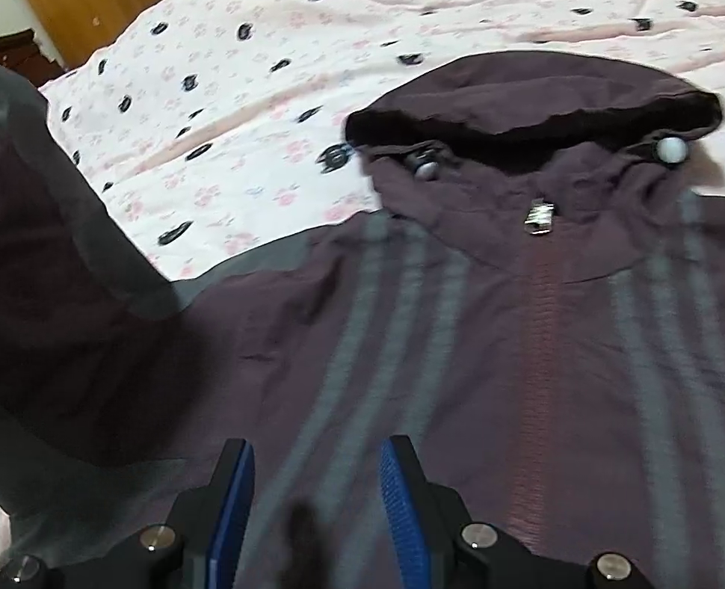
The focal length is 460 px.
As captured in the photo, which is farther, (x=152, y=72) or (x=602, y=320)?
(x=152, y=72)

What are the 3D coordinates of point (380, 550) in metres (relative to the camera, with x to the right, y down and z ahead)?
(0.007, 0.076, 0.123)

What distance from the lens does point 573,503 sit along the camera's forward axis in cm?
11.7

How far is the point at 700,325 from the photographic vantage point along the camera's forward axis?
0.14 m

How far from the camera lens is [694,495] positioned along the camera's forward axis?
0.324 ft

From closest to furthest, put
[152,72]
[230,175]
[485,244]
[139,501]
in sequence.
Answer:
[139,501] < [485,244] < [230,175] < [152,72]

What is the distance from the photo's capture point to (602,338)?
157mm

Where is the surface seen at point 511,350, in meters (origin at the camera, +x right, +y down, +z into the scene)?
(0.056, 0.020, 0.166)

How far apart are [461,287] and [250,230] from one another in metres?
0.16

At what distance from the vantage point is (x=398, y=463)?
104 millimetres

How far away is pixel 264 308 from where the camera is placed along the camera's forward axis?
0.21 meters

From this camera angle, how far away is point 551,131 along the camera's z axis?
0.755ft

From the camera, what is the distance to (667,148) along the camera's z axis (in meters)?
0.19

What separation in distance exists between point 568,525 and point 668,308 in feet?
0.32

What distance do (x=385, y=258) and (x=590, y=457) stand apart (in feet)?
0.39

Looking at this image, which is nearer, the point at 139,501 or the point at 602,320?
the point at 139,501

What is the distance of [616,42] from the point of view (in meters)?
0.38

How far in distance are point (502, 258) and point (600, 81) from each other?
16.2 cm

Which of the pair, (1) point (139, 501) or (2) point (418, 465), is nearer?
(2) point (418, 465)

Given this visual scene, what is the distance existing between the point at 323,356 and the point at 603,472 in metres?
0.12

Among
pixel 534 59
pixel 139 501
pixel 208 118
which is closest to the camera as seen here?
pixel 139 501

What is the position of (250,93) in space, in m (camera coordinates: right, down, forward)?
(-0.147, -0.280, 0.578)
